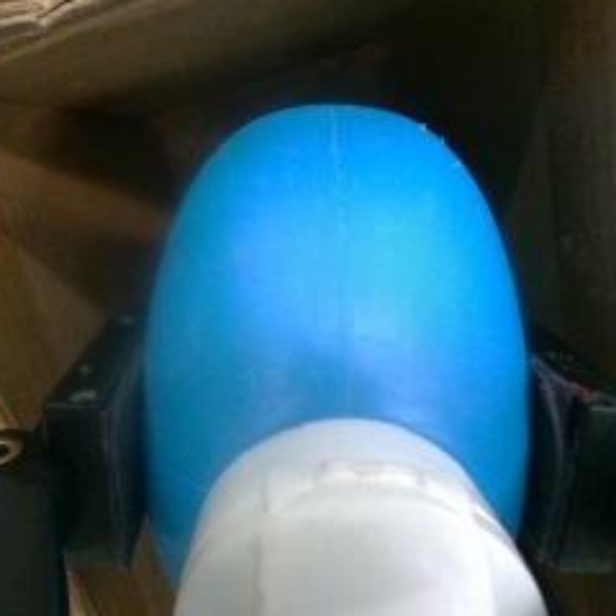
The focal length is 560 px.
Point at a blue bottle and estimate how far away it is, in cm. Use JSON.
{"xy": [334, 314], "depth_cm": 7.0}
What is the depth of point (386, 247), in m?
0.073
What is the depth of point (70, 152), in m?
0.132
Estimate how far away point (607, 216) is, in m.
0.079
